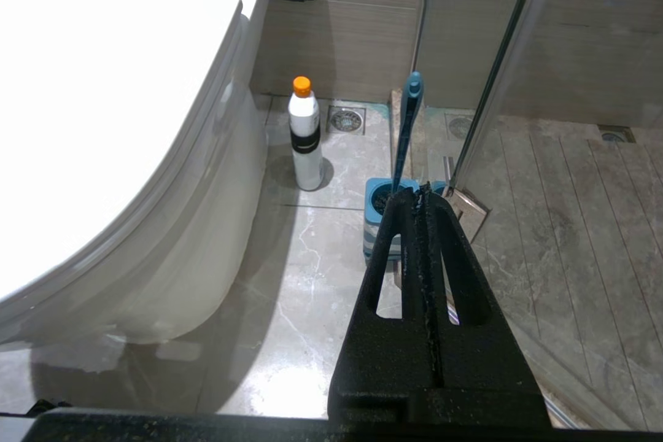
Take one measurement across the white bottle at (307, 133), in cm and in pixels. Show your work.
Actual span ~ 6.0 cm
Endpoints: (290, 135), (320, 132)
Apparent span = sqrt((320 - 290)**2 + (135 - 132)**2) = 30 px
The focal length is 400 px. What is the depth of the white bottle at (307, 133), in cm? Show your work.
Distance from the camera = focal length * actual span / apparent span = 400 * 6.0 / 30 = 80.0 cm
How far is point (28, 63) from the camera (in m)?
0.448
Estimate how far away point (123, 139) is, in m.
0.395
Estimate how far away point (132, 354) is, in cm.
70.7
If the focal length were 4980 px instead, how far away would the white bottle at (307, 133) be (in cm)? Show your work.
Distance from the camera = focal length * actual span / apparent span = 4980 * 6.0 / 30 = 996.0 cm
